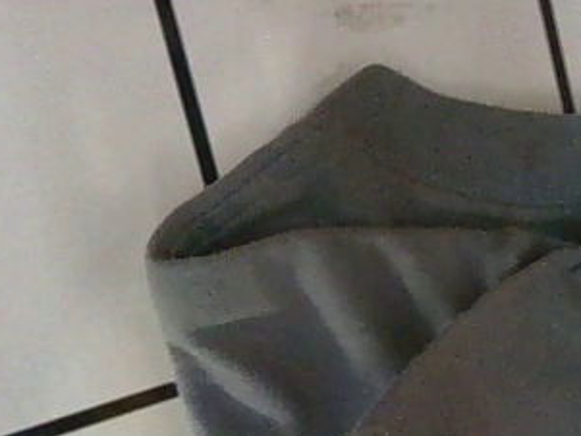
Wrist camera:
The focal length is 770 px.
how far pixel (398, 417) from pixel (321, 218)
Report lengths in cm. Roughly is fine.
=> ~5 cm
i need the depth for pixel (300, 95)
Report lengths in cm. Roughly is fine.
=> ~19 cm
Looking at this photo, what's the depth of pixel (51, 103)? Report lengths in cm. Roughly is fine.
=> ~17 cm
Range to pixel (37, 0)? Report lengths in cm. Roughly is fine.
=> ~17 cm
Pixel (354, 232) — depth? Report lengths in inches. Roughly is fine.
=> ~7 in
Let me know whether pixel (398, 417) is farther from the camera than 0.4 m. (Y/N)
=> N
